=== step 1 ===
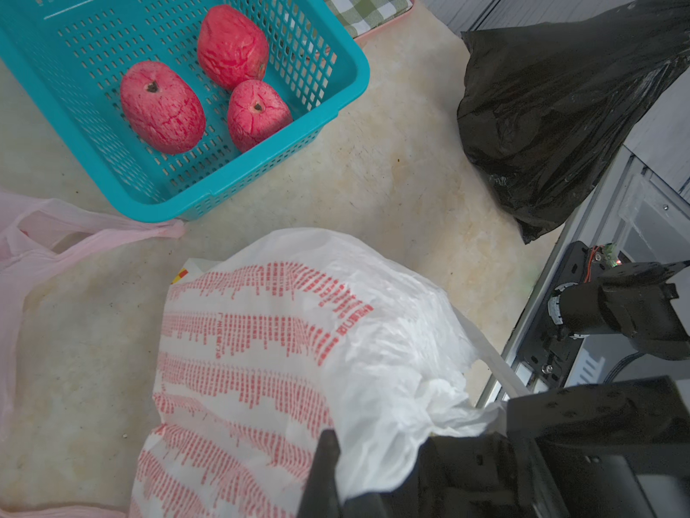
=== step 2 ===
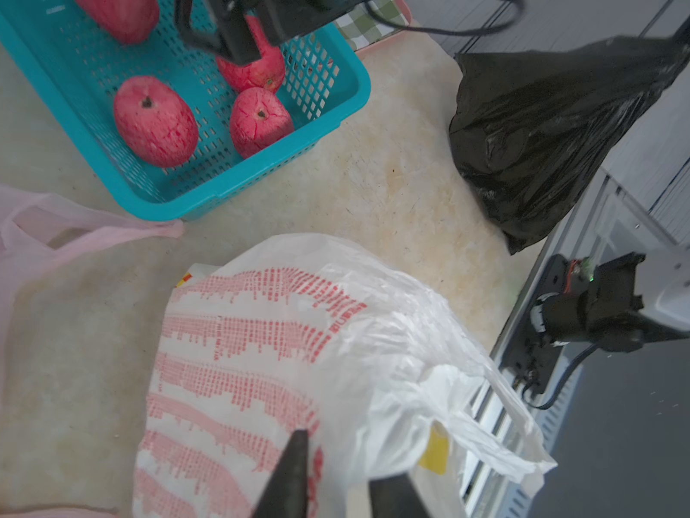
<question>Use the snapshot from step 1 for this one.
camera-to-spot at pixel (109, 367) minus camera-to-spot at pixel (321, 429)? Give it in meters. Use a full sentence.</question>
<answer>The spot at pixel (109, 367) is farther from the camera than the spot at pixel (321, 429) by 0.153m.</answer>
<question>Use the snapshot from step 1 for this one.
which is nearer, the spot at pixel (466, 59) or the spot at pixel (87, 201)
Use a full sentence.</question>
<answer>In the comparison between the spot at pixel (466, 59) and the spot at pixel (87, 201), the closer to the camera is the spot at pixel (87, 201).</answer>
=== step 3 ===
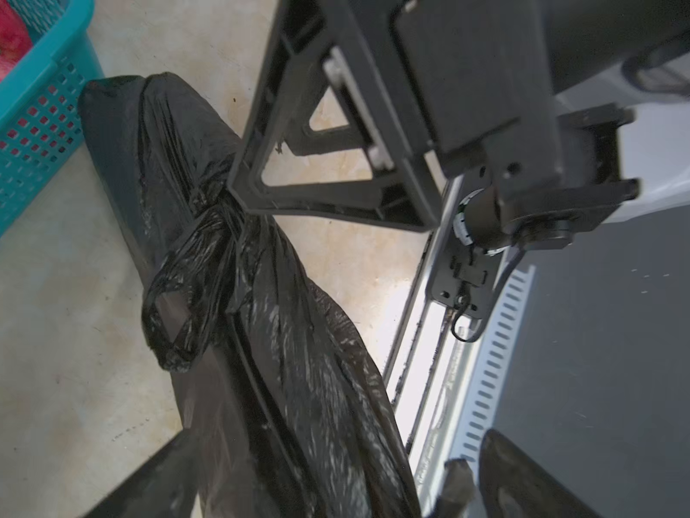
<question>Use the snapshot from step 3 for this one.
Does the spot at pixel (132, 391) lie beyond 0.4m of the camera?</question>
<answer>no</answer>
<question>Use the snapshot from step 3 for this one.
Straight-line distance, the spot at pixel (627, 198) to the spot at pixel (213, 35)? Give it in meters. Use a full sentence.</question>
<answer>The straight-line distance between the spot at pixel (627, 198) and the spot at pixel (213, 35) is 0.386m.</answer>
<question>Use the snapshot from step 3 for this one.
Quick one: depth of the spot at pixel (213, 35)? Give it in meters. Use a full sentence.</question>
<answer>The camera sees the spot at pixel (213, 35) at a depth of 0.310m.</answer>
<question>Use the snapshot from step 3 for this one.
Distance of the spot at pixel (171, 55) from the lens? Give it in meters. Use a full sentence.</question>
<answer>In camera coordinates, the spot at pixel (171, 55) has a depth of 0.298m.</answer>
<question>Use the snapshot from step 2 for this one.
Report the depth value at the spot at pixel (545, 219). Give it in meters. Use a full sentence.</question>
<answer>The camera is separated from the spot at pixel (545, 219) by 0.399m.</answer>
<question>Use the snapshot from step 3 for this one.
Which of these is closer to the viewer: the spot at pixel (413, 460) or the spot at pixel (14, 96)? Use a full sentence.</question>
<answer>Of the spot at pixel (413, 460) and the spot at pixel (14, 96), the one in front from the camera's view is the spot at pixel (14, 96).</answer>
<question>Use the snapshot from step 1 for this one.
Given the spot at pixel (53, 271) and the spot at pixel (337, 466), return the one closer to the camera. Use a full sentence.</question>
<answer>Looking at the spot at pixel (53, 271) and the spot at pixel (337, 466), what sits nearer the lens is the spot at pixel (337, 466).</answer>
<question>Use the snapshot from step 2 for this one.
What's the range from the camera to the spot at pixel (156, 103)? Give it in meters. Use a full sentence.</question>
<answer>Seen from the camera, the spot at pixel (156, 103) lies at a depth of 0.264m.</answer>
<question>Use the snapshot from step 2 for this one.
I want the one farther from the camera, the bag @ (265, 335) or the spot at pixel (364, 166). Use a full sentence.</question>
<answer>Between the bag @ (265, 335) and the spot at pixel (364, 166), the one lying at greater depth is the spot at pixel (364, 166).</answer>
